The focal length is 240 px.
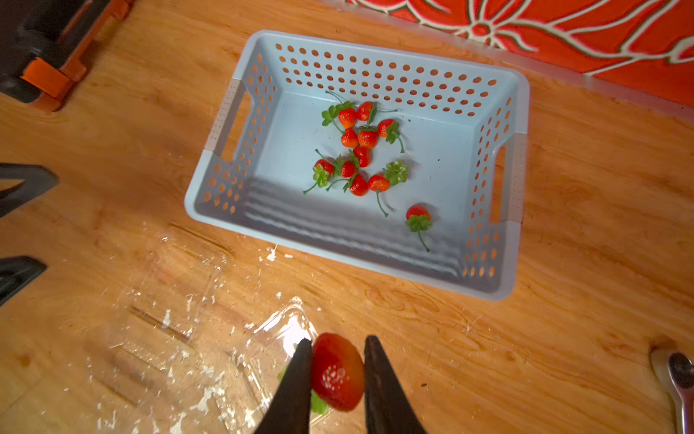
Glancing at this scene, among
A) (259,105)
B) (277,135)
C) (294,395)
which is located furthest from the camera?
(277,135)

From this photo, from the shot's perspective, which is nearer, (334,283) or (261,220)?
(334,283)

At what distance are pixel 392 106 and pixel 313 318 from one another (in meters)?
0.266

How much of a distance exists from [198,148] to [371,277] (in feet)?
0.941

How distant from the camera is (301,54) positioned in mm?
290

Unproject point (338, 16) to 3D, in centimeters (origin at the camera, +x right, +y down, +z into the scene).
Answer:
(-0.3, -28.8, 38.3)

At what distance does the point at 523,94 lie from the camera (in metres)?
0.234

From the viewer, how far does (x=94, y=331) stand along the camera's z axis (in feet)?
0.952

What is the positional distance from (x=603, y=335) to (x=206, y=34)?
2.097 feet

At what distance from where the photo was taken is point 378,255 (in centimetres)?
28.6

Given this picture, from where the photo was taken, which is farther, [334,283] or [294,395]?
[334,283]

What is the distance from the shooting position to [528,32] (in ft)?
1.067

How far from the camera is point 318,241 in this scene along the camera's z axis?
29.6 centimetres

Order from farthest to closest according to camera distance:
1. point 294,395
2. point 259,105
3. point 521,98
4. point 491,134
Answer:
point 259,105 → point 491,134 → point 521,98 → point 294,395

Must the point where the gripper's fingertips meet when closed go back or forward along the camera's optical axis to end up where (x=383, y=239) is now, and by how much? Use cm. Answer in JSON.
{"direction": "forward", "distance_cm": 19.5}

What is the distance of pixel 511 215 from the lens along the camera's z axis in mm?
207

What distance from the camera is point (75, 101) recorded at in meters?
0.379

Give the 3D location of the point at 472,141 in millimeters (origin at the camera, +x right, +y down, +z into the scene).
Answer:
(169, -85, 309)

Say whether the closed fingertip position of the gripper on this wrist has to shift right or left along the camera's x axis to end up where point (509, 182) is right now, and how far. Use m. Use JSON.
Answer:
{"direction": "right", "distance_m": 0.150}

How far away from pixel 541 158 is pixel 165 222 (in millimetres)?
485

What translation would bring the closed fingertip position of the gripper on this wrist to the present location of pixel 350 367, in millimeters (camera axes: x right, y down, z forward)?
(3, -5, -19)

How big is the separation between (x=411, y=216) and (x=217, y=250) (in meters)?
0.240

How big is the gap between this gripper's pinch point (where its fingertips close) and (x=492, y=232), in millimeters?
196

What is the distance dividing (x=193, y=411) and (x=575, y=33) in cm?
61.4

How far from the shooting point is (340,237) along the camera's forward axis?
0.295 meters

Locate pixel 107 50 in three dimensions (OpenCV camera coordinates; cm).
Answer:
(-38.4, -24.9, 39.9)

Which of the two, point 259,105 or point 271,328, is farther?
point 259,105
